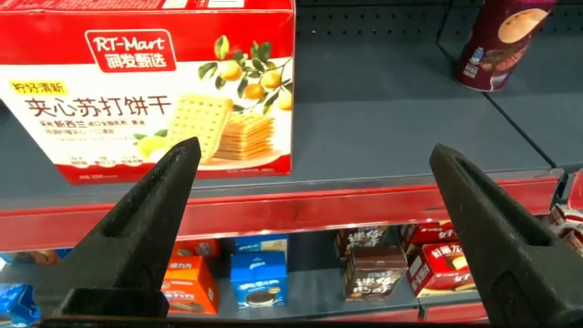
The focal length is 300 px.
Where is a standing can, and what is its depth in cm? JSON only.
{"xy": [496, 41], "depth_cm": 34.1}
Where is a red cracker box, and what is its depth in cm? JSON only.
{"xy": [149, 87], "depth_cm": 19.6}
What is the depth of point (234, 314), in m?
0.544
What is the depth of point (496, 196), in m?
0.094
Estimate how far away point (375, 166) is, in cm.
28.1
